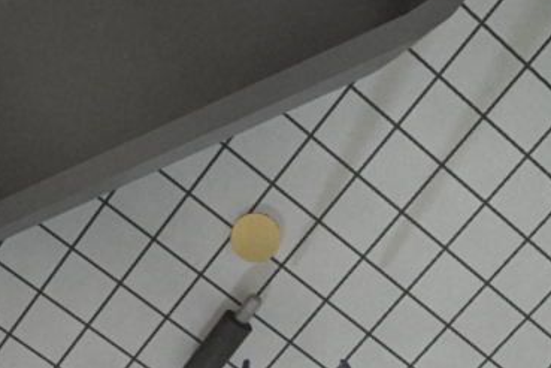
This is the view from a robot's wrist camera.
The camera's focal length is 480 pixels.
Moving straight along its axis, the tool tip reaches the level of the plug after 0.007 m.
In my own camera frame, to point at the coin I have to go up.
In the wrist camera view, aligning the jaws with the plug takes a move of 0.026 m left and 0.003 m up.
